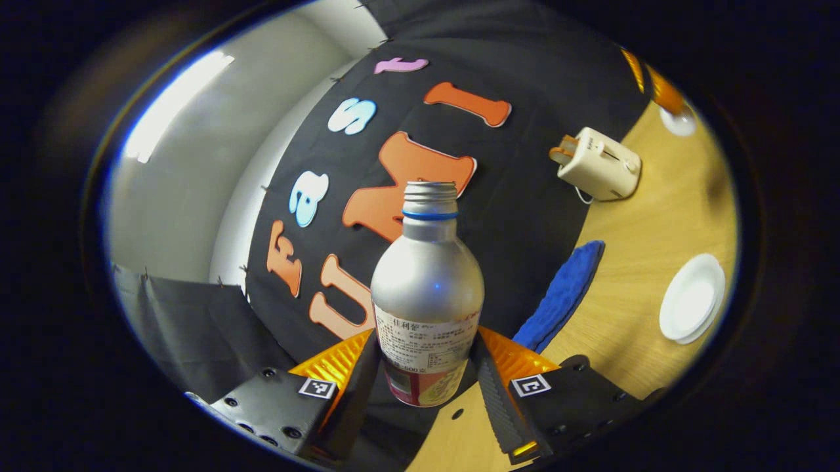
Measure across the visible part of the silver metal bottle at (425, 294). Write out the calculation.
Actual size ≈ 5.3 cm
Edge pixels: (371, 294), (483, 294)
Size in pixels = 483 - 371 = 112 px
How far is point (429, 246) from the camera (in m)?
0.092
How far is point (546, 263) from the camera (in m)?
0.468
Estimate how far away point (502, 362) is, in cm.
8.3
